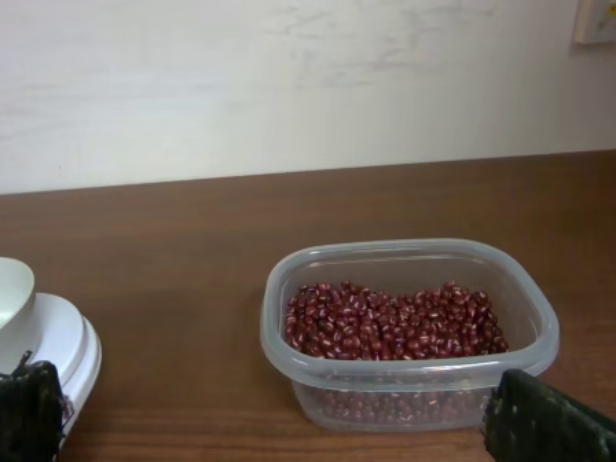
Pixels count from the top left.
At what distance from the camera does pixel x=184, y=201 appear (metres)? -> About 0.566 m.
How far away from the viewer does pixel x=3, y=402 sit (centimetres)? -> The depth is 7.3 cm.
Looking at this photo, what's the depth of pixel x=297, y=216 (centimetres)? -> 51.5 cm or so.
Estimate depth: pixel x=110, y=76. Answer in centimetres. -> 55.4 cm or so.
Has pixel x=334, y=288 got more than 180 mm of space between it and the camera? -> Yes.
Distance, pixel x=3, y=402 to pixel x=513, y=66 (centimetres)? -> About 62.2 cm apart.
